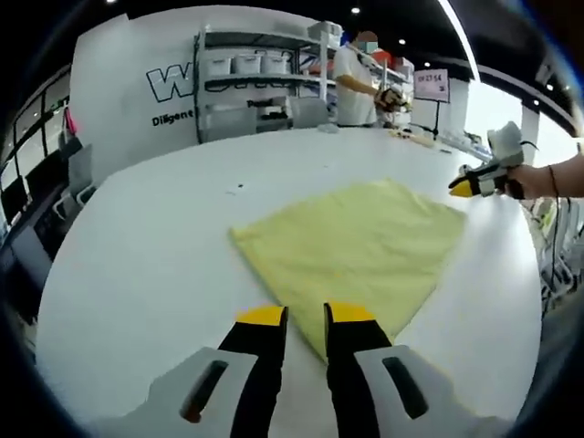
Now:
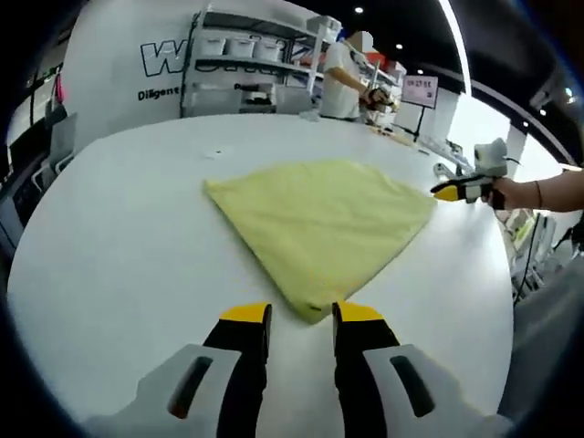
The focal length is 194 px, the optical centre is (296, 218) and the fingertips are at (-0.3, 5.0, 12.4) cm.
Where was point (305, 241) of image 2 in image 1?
[337, 290]
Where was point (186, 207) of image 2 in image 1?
[214, 259]
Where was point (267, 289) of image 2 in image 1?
[302, 347]
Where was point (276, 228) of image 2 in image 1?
[308, 278]
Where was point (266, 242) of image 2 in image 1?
[298, 296]
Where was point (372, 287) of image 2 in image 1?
[406, 335]
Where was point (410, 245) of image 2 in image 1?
[444, 279]
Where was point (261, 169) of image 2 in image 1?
[286, 204]
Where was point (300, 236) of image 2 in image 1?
[333, 285]
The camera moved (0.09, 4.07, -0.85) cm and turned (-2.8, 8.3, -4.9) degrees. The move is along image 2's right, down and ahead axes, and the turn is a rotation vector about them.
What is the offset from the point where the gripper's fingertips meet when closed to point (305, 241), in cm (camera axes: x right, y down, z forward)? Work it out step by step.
In image 1: (337, 290)
Lens distortion: too large to triangulate
Depth ≈ 18.1 cm
Right of the camera = (x − centre x) × depth / focal length = (305 − 296) × 18.1 / 194 = 0.8 cm
Down from the camera = (y − centre y) × depth / focal length = (241 − 218) × 18.1 / 194 = 2.1 cm
From the fingertips = (right, down, depth) − fingertips = (0.8, 2.1, 18.1) − (-0.3, 5.0, 12.4) = (1.1, -2.9, 5.7) cm
Between the fingers? no
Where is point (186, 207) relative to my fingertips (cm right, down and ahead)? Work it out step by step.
In image 1: (214, 259)
Lens distortion: too large to triangulate
Depth ≈ 19.9 cm
Right of the camera ≈ -12.7 cm
Down from the camera ≈ -1.3 cm
From the fingertips = (right, down, depth) − fingertips = (-12.7, -1.3, 19.9) − (-0.3, 5.0, 12.4) = (-12.4, -6.3, 7.5) cm
Between the fingers? no
